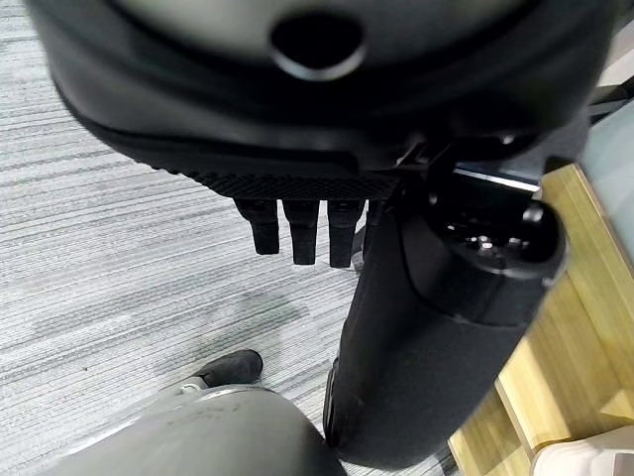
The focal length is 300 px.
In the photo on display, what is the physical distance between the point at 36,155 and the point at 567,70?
2.408ft

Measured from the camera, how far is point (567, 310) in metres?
0.440

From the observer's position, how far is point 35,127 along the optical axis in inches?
20.45

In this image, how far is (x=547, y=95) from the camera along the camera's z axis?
1.76 inches

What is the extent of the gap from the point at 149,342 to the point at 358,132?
586 mm

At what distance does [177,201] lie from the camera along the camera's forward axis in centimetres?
56.5

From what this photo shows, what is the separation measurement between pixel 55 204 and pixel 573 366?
2.786 ft

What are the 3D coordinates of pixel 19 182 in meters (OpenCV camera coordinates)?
(-0.528, -0.113, 0.499)

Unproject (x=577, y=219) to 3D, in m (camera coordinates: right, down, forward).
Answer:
(0.372, -0.046, 0.453)

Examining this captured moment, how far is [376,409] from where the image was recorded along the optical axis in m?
0.067

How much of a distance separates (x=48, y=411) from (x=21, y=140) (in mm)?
455

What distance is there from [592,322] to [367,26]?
0.578 meters

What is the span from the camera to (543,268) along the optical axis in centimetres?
4.8

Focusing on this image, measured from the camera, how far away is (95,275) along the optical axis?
0.508 m

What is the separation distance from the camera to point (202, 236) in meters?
0.565

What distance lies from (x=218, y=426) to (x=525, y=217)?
85 millimetres

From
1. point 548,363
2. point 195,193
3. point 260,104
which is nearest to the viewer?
point 260,104

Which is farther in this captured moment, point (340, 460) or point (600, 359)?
point (600, 359)

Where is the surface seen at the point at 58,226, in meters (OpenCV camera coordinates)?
(-0.462, -0.039, 0.505)

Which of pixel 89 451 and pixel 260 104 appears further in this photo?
pixel 89 451

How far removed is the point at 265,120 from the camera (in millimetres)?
49

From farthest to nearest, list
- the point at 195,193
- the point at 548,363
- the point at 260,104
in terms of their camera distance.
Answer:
the point at 195,193
the point at 548,363
the point at 260,104

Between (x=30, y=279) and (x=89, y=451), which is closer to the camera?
(x=89, y=451)
